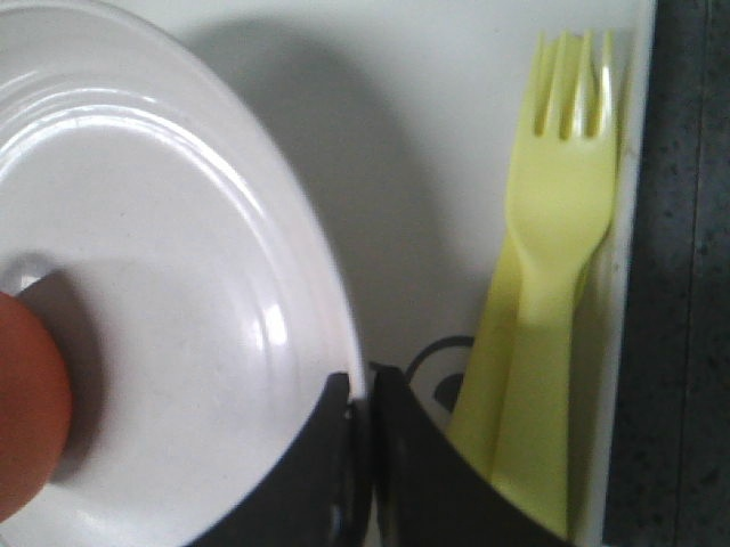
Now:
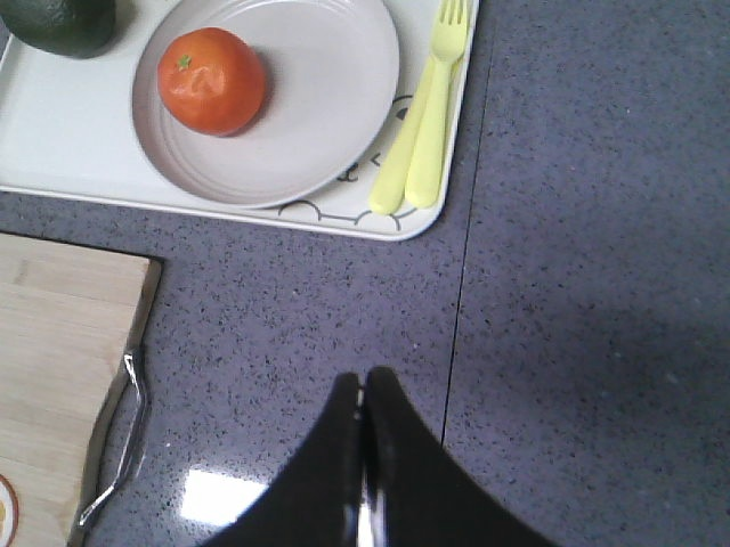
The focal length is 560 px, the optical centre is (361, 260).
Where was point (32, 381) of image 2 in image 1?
out of view
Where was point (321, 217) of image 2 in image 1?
out of view
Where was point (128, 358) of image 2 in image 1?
out of view
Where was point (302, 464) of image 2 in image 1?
on the gripper
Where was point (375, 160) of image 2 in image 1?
hidden
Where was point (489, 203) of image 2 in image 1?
out of view
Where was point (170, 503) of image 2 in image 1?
out of view
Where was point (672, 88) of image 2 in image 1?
out of view
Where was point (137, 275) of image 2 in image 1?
out of view
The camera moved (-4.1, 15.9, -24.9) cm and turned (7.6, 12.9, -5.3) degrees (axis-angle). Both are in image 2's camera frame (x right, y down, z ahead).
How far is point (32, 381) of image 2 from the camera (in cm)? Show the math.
In image 1: out of view, so can't triangulate
Depth by eye ≈ 38.1 cm
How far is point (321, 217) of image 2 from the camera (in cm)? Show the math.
In image 1: out of view, so can't triangulate
Depth by eye ≈ 38.7 cm
